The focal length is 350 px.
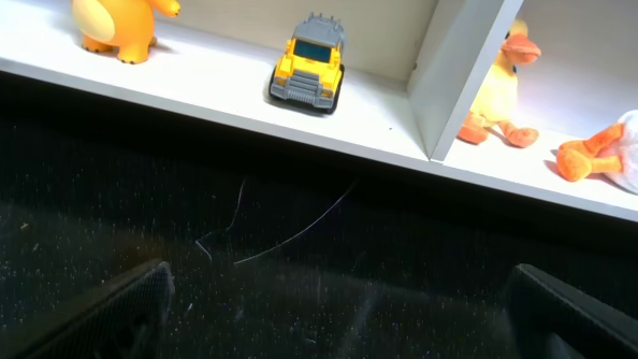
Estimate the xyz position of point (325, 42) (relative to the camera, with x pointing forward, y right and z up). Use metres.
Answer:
(0.288, 0.006, 0.114)

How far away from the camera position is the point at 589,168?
1.072 ft

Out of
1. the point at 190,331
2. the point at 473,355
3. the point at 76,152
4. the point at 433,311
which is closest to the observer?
the point at 190,331

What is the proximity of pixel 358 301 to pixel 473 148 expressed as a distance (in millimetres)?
185

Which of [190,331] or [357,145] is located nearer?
[190,331]

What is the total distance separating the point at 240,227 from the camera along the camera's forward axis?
12.46 inches

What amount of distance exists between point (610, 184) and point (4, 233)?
1.736ft

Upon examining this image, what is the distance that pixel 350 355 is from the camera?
242mm

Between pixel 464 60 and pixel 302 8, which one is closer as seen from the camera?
pixel 464 60

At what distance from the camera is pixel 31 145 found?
340 millimetres

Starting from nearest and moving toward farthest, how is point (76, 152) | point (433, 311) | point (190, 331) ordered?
point (190, 331) → point (433, 311) → point (76, 152)

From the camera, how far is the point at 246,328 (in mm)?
241

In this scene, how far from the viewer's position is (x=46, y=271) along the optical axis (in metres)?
0.241

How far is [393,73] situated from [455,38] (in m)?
0.151

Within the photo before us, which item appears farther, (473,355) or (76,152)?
(76,152)

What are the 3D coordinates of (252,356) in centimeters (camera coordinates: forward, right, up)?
(22.7, -4.3, -11.6)

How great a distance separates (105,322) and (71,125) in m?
0.399

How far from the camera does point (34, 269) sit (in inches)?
9.44

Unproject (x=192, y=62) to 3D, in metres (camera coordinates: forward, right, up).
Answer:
(0.356, -0.130, 0.120)

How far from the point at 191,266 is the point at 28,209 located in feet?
0.472

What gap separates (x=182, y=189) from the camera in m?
0.340

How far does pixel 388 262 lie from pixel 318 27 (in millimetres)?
217

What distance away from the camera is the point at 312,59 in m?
0.298
